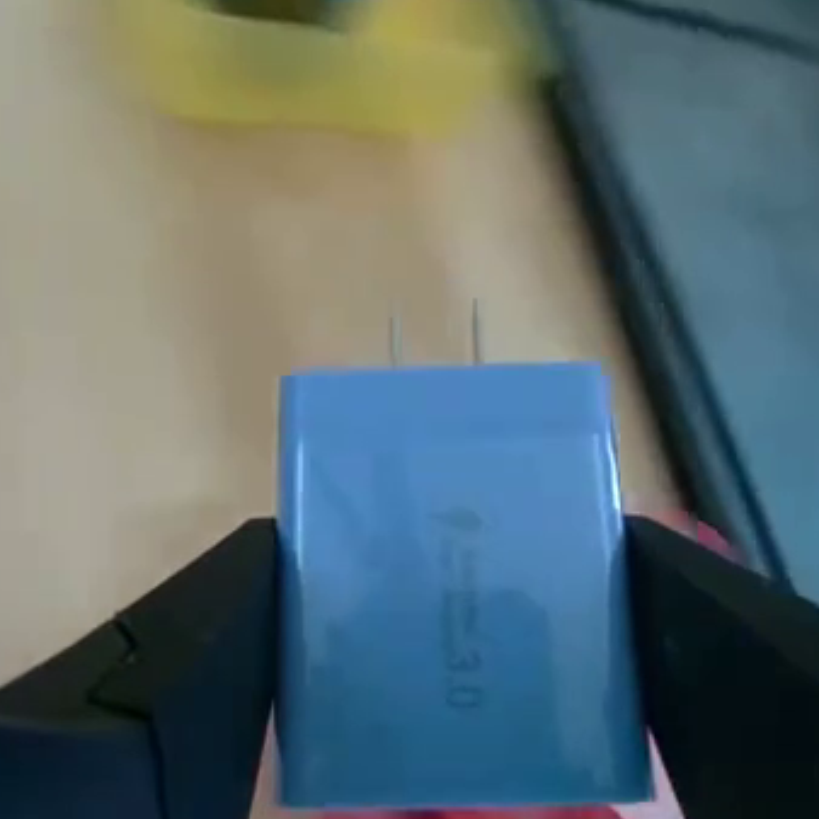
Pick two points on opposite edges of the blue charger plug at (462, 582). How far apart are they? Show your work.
Physical span ~ 5.4 cm
Edges: (460, 367), (465, 806)
Span in the image = sqrt((465 - 460)**2 + (806 - 367)**2) = 439 px
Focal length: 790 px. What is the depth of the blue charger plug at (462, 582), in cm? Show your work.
Distance = focal length * physical span / span in the image = 790 * 5.4 / 439 = 9.7 cm
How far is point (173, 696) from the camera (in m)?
0.063
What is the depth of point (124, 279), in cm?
30.9
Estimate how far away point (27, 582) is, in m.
0.257
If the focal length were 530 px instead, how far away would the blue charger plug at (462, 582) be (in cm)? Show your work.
Distance = focal length * physical span / span in the image = 530 * 5.4 / 439 = 6.5 cm
